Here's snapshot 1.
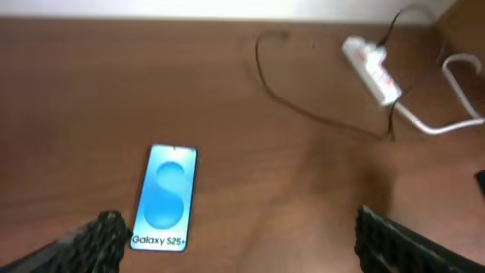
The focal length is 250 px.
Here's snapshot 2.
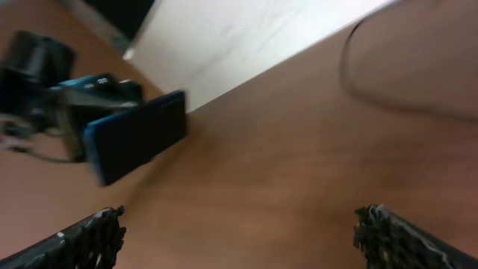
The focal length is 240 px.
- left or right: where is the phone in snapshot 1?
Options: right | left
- left
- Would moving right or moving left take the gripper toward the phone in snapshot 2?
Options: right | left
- left
